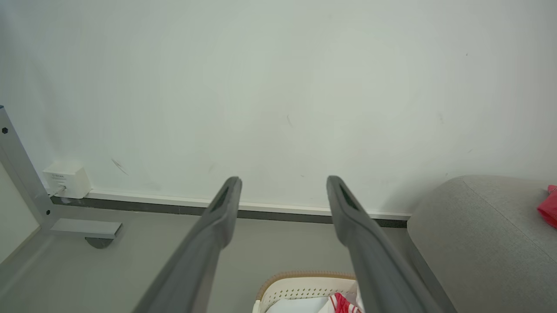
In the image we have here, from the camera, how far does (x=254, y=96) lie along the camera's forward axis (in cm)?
52.4

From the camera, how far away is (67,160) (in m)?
0.584

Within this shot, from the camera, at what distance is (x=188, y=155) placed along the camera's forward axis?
600mm

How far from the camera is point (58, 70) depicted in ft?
1.523

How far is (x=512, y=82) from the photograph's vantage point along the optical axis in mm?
531

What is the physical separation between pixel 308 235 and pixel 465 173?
565 millimetres

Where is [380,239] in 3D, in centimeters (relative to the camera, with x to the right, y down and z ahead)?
(3.4, 2.4, 6.9)

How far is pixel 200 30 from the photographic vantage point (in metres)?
0.443

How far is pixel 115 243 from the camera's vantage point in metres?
0.586

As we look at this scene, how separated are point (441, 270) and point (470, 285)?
7.9cm

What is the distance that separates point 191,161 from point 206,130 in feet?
0.364

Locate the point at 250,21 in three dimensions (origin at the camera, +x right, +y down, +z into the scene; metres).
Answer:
(-0.058, -0.304, 0.440)

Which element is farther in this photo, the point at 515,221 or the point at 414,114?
the point at 414,114

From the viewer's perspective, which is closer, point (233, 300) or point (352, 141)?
point (233, 300)

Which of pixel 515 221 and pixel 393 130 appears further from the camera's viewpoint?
pixel 393 130

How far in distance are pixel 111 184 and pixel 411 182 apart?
96.0cm

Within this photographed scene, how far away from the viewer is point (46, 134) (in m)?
0.540
